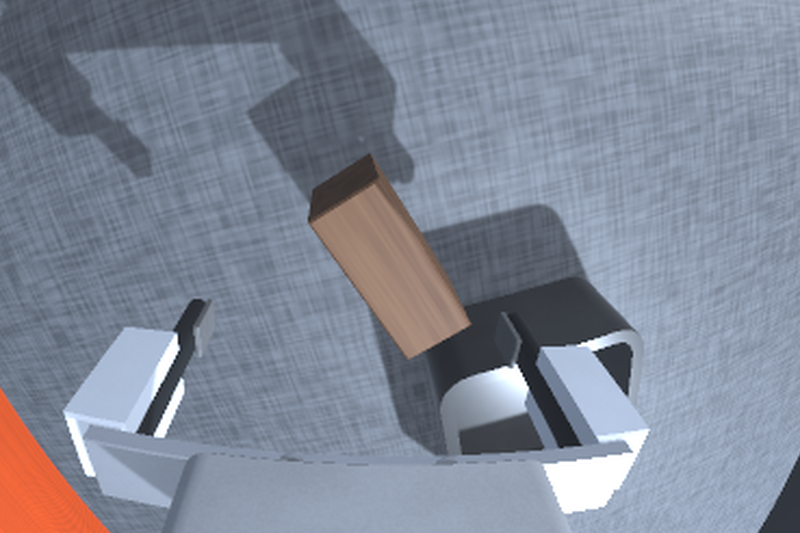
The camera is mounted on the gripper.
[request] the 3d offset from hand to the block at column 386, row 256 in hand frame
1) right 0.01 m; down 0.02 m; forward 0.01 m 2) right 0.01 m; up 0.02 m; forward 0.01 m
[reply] 2
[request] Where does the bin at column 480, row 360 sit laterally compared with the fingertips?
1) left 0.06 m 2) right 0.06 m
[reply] 2
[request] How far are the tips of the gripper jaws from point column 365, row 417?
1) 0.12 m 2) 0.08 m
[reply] 1
